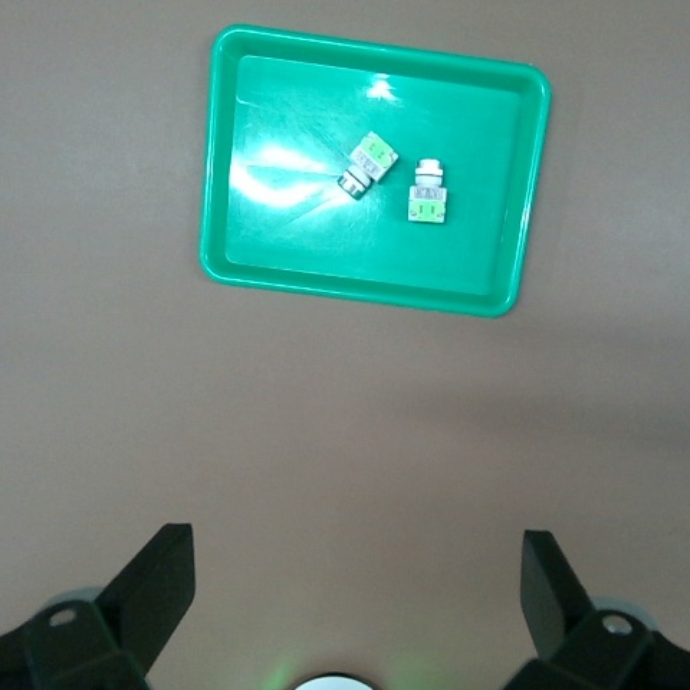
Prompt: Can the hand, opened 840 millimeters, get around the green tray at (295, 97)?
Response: Yes.

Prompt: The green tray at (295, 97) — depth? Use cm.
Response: 57.2

